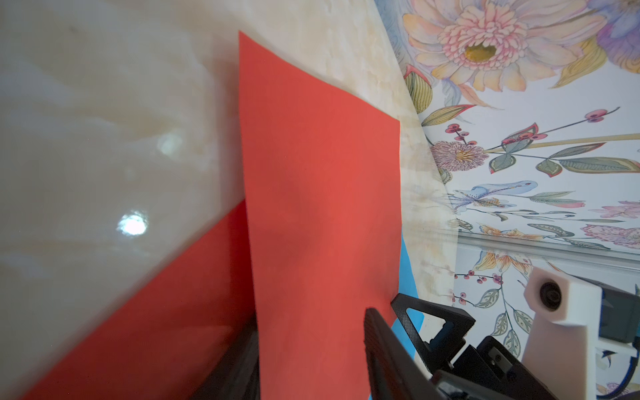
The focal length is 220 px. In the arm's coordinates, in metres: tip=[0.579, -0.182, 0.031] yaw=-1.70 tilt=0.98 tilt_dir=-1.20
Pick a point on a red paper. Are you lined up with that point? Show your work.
Red paper: pixel (154, 350)
Going straight down, the gripper lands at: (291, 309)
Gap right in the image: about -0.052 m
Gap up in the image: about 0.009 m, ignoring height (the point only appears below the landing spot because of the viewpoint)
Image right, in the arm's axes = (cos(yaw), sin(yaw)) = (cos(-1.70), sin(-1.70)) = (-0.129, -0.992)
Image up, in the arm's axes = (-sin(yaw), cos(yaw)) = (0.992, -0.129)
Move = gap right * image right + gap up * image up = -0.052 * (-0.129, -0.992) + 0.009 * (0.992, -0.129) = (0.016, 0.050) m
Goal = tip + move = (0.579, -0.182) + (0.016, 0.050) = (0.595, -0.132) m
Length of the move = sqrt(0.016^2 + 0.050^2) = 0.052 m
Lined up (within 0.02 m)? 0.052 >= 0.02, so no
